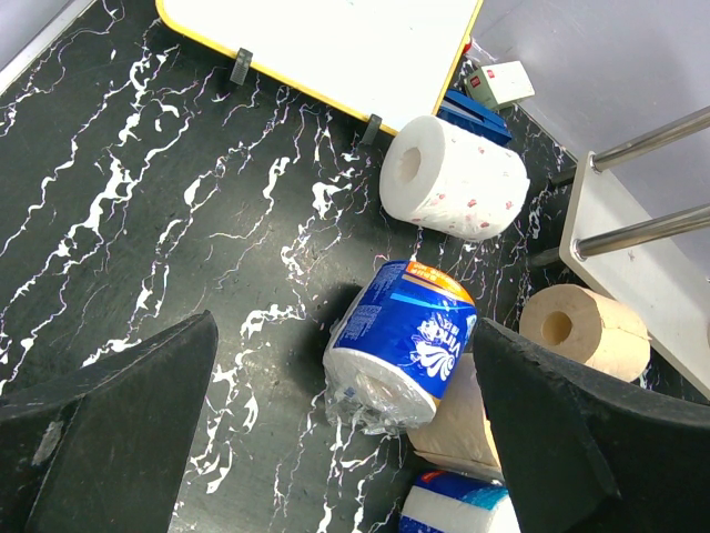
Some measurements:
On a slide of this picture viewed from its reverse side, which way from the blue-wrapped roll at (x=405, y=344) is the tan roll at (x=582, y=328), right or left? -> left
Someone meant to say 'the left one' of the blue-wrapped roll at (x=405, y=344) and the tan roll at (x=582, y=328), as the camera sees them, but said 'the right one' by mistake. Which did they intend, the blue-wrapped roll at (x=405, y=344) or the tan roll at (x=582, y=328)? -> the blue-wrapped roll
